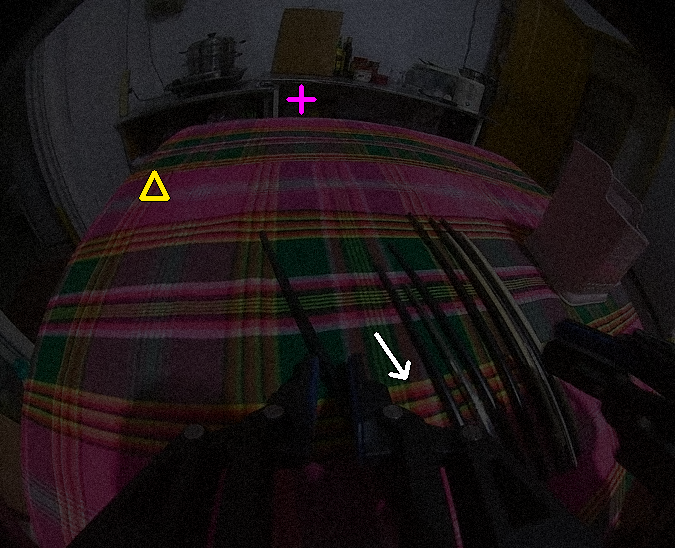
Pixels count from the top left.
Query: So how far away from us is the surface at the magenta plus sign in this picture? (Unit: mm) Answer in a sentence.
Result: Measured from the camera, the surface at the magenta plus sign is 1065 millimeters away.
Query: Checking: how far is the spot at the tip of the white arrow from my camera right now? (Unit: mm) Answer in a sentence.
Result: Seen from the camera, the spot at the tip of the white arrow lies at a depth of 130 millimeters.
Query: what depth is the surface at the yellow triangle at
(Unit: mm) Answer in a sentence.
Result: Measured from the camera, the surface at the yellow triangle is 218 millimeters away.
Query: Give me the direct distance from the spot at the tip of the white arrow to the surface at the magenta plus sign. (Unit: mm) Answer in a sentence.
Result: A string stretched from the spot at the tip of the white arrow to the surface at the magenta plus sign would measure 1438 millimeters.
